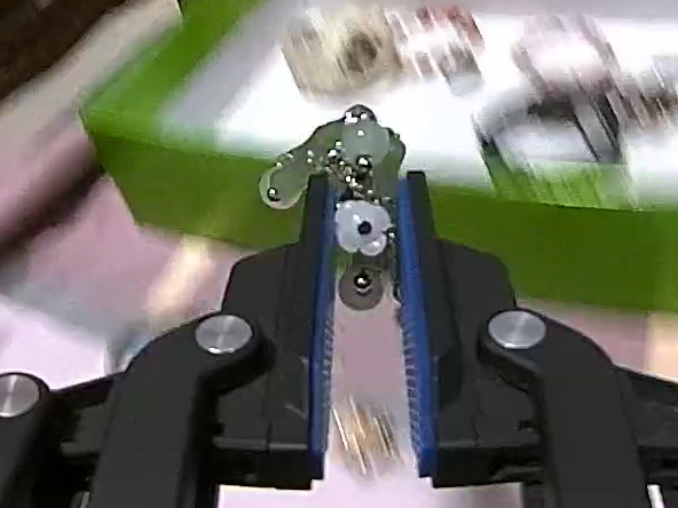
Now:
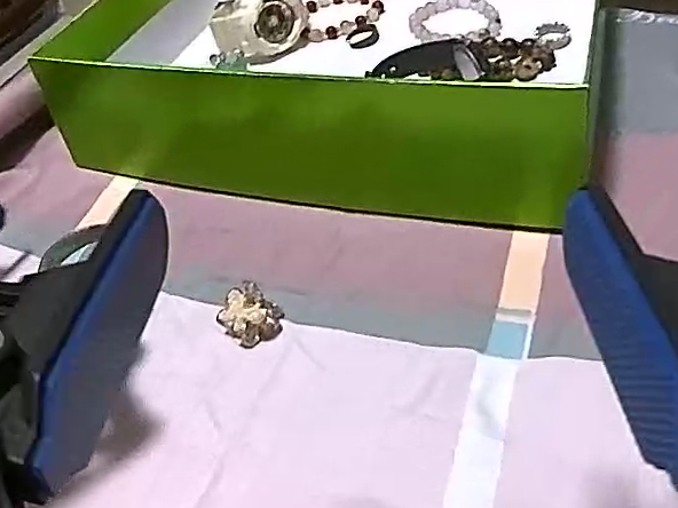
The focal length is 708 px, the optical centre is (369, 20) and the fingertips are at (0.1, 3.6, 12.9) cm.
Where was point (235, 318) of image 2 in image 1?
[347, 435]
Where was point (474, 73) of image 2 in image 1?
[602, 136]
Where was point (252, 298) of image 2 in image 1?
[364, 410]
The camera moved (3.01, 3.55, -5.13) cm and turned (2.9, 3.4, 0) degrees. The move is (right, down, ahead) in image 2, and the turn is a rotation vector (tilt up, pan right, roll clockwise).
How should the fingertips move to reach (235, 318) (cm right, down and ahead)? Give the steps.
In image 1: (347, 435)
Lens distortion: too large to triangulate
Estimated depth ≈ 25.1 cm
Right of the camera ≈ -5.1 cm
Down from the camera ≈ 11.5 cm
Offset = (right, down, depth) − fingertips = (-5.1, 11.5, 25.1) − (0.1, 3.6, 12.9) = (-5.2, 7.9, 12.2) cm
Between the fingers? no
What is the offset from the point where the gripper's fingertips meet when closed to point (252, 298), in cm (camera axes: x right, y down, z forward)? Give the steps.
In image 1: (364, 410)
Lens distortion: too large to triangulate
Estimated depth ≈ 25.5 cm
Right of the camera ≈ -4.5 cm
Down from the camera ≈ 10.7 cm
Offset = (right, down, depth) − fingertips = (-4.5, 10.7, 25.5) − (0.1, 3.6, 12.9) = (-4.6, 7.1, 12.6) cm
Between the fingers? no
